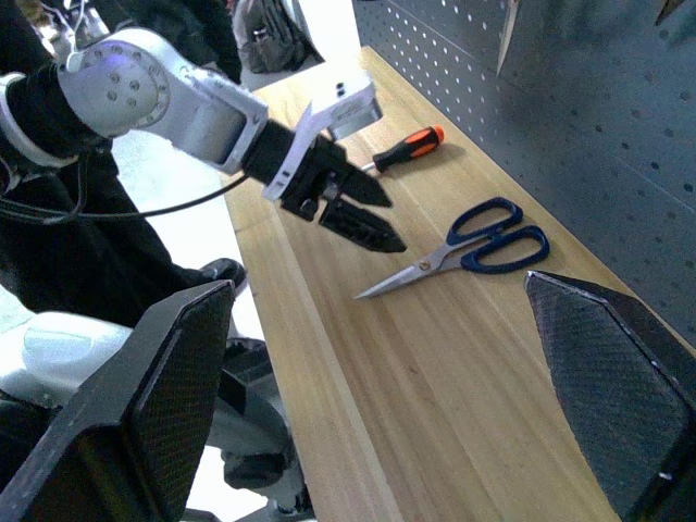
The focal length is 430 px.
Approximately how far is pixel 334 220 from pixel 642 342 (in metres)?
0.297

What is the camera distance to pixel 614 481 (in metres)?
0.071

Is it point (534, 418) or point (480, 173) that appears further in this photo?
point (480, 173)

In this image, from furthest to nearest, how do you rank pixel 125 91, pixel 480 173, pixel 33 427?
pixel 480 173
pixel 33 427
pixel 125 91

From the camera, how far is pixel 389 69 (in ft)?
2.106

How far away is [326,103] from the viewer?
0.305 m

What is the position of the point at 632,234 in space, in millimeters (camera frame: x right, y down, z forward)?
(223, -20, 331)

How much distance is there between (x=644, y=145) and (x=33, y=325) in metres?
0.506

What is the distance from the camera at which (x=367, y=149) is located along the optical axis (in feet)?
1.709

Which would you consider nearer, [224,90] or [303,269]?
[224,90]

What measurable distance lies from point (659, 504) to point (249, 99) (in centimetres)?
30.6

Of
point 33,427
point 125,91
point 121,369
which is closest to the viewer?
point 121,369

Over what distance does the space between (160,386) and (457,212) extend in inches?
15.39

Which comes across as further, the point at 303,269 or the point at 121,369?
the point at 303,269

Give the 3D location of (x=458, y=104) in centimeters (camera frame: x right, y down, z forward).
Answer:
(13.5, -18.4, 50.6)

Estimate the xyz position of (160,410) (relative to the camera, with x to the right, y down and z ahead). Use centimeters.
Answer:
(-2.8, 2.3, 6.5)

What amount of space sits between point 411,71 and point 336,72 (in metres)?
0.128

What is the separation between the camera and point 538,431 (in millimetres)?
284

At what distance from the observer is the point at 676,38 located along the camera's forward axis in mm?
233

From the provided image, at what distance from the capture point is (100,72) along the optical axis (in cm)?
27.1

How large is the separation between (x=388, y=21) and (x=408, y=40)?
0.193ft

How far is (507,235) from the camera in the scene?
0.390 m

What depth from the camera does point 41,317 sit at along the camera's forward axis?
0.391 meters
